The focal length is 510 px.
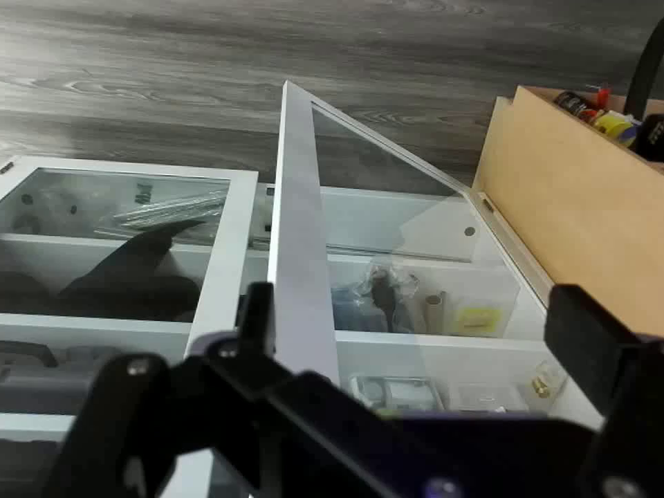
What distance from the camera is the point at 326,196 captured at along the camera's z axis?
1361mm

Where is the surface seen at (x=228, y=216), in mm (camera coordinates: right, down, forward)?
(-226, -72, 1102)

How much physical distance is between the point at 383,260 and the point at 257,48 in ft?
2.092

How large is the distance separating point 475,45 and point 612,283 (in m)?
0.732

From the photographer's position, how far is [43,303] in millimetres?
952

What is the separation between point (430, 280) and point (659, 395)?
42.28 inches

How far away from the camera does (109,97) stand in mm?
1329

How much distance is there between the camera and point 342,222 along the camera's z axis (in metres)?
1.408

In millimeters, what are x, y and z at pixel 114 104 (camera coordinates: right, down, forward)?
(-581, -387, 1339)

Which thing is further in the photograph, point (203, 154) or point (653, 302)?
point (203, 154)

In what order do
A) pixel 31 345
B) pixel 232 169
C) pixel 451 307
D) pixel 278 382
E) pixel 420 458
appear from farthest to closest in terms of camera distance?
pixel 232 169
pixel 451 307
pixel 31 345
pixel 278 382
pixel 420 458

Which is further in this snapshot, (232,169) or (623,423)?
(232,169)

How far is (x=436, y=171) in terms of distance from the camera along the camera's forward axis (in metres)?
1.491

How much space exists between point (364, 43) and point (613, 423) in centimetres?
133.7

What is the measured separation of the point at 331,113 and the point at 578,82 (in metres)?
0.677

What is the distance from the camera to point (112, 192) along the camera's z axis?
4.295 ft

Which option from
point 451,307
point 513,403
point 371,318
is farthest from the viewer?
point 451,307

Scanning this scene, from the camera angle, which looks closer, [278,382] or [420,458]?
[420,458]

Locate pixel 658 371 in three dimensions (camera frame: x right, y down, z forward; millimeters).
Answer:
(69, 26, 109)

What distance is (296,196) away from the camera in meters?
0.662

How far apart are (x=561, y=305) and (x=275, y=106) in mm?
1301

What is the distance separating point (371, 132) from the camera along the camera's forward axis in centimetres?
140.9

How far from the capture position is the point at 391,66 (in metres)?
1.338
